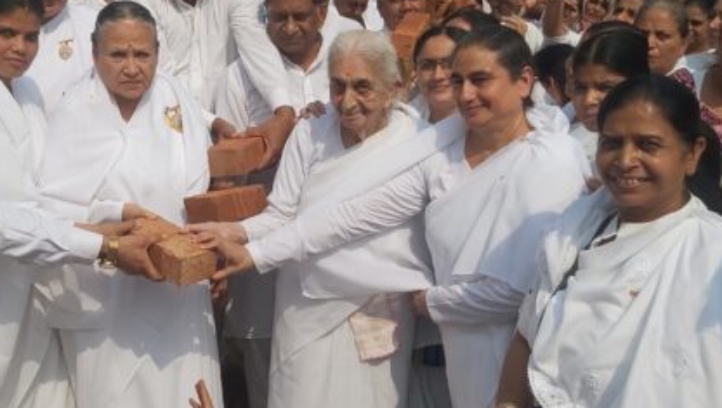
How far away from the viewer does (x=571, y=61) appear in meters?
3.74

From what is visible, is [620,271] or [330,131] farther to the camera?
[330,131]

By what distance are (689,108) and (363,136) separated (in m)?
1.46

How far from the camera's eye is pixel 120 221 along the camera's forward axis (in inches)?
145

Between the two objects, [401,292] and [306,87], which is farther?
[306,87]

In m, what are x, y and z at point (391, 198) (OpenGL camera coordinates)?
(0.11, 0.02, -3.71)

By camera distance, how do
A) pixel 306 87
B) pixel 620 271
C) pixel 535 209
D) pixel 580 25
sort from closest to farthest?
pixel 620 271
pixel 535 209
pixel 306 87
pixel 580 25

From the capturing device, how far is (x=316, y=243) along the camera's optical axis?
377cm

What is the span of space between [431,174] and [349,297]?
1.99 ft

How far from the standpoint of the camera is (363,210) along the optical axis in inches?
147

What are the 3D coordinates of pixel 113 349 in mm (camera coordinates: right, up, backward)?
(-968, -572, -3774)

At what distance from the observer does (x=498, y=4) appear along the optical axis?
6.47 metres

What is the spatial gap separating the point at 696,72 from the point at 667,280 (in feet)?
10.2

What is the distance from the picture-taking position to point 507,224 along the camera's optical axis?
3.34 meters

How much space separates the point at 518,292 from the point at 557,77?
1781mm

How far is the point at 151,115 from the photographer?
383cm

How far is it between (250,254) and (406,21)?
6.23 ft

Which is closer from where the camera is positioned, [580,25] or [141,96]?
[141,96]

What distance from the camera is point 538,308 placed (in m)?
2.81

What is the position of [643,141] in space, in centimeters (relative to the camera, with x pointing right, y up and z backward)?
(74, 17, -264)

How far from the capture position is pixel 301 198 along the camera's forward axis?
3983 mm

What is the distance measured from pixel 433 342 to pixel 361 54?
46.7 inches

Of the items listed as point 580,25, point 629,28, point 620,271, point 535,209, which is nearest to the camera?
point 620,271
